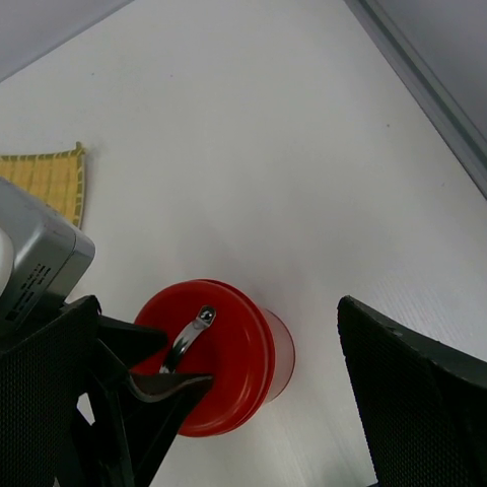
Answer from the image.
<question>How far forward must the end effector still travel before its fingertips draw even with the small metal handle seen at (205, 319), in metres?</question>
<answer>Approximately 0.055 m.</answer>
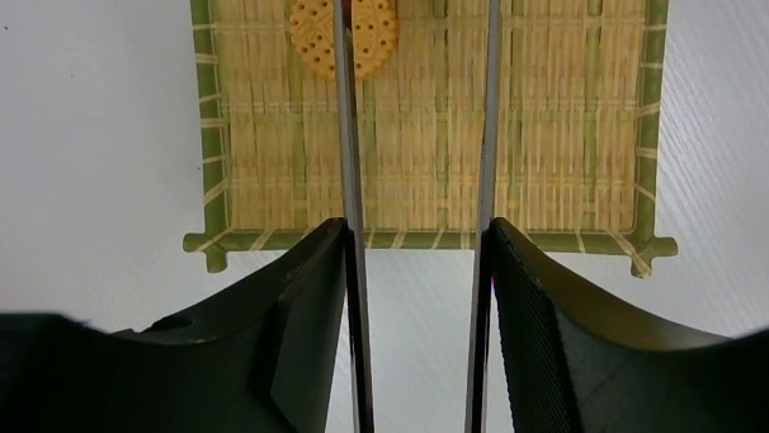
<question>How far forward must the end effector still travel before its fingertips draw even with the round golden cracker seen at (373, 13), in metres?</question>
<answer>Approximately 0.108 m.</answer>
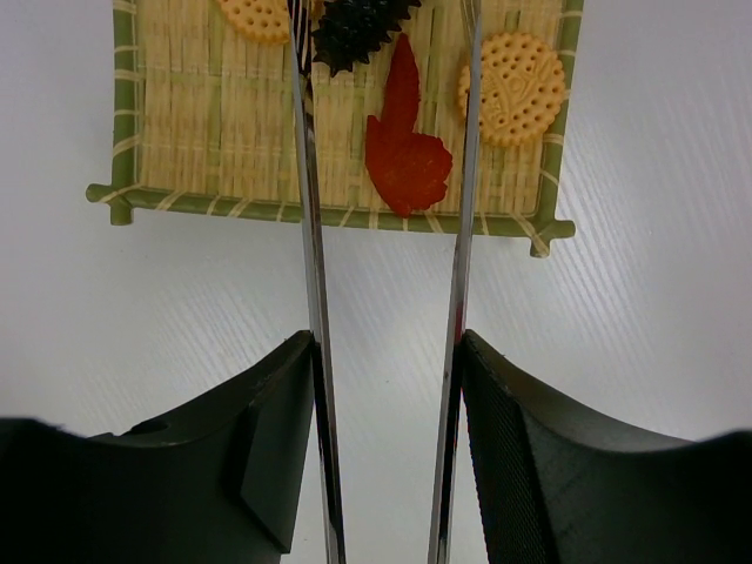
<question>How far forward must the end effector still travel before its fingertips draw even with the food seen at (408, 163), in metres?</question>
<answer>Approximately 0.095 m.</answer>
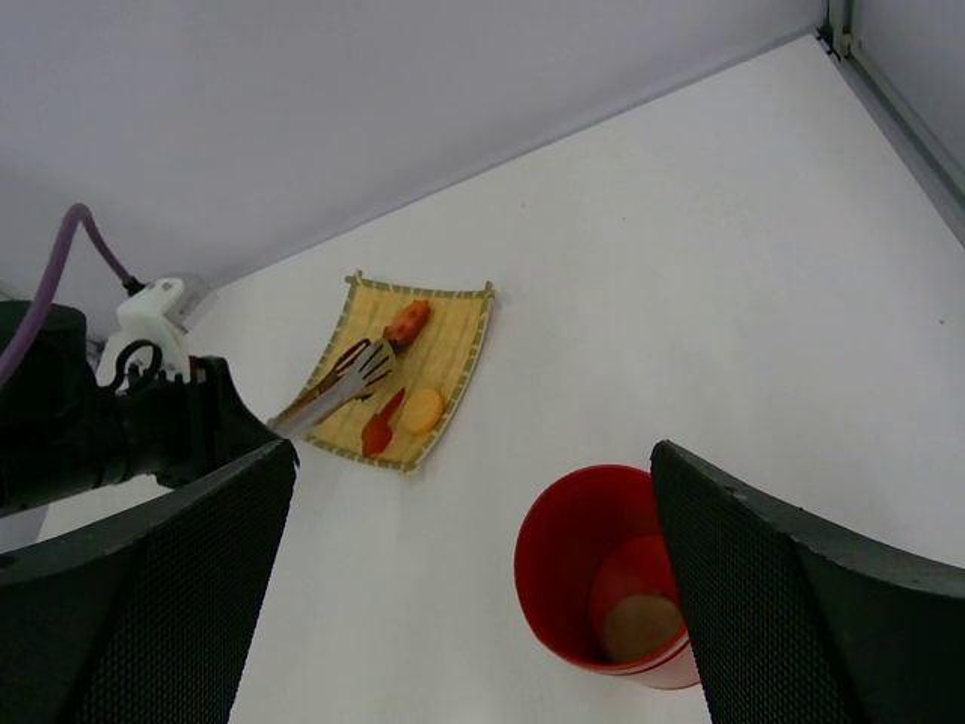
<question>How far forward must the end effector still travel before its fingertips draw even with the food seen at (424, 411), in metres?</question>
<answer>Approximately 0.261 m.</answer>
